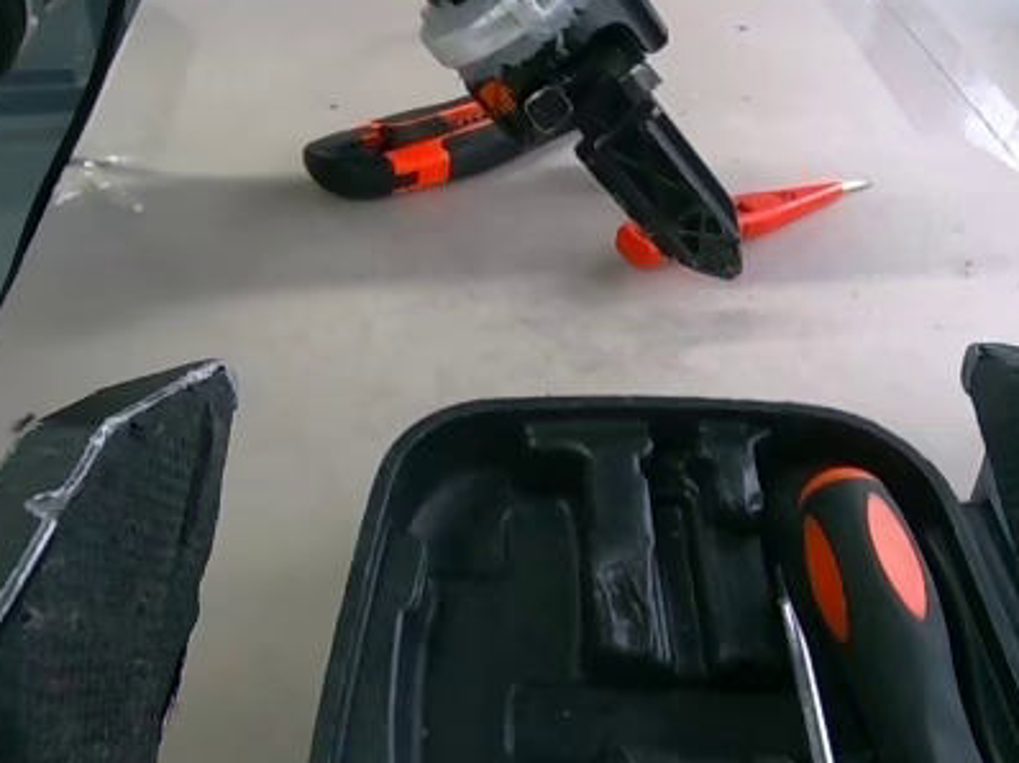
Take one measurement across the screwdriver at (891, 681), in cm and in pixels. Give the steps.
Physical size ≈ 2.1 cm
Edge pixels: (857, 693), (952, 661)
Apparent size = √((952 − 857)² + (693 − 661)²) = 100 px
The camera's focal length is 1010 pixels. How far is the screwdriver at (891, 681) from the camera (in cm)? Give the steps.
Depth = focal length × physical size / apparent size = 1010 × 2.1 / 100 = 21.2 cm
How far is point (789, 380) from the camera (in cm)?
30.9
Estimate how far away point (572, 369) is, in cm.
30.2
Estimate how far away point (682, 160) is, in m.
0.32
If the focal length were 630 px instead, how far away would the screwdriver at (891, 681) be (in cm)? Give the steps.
Depth = focal length × physical size / apparent size = 630 × 2.1 / 100 = 13.2 cm
